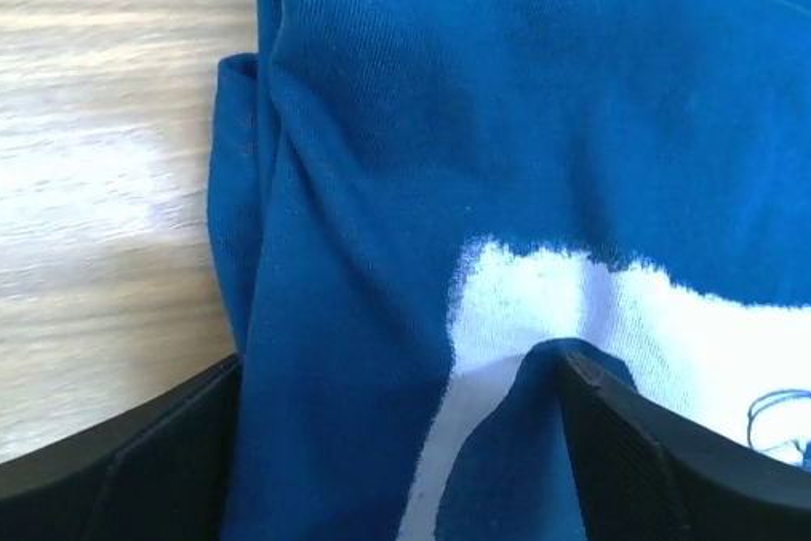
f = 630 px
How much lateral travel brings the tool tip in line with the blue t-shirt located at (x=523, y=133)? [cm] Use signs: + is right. 2.7
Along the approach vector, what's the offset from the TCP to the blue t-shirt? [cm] 3.2
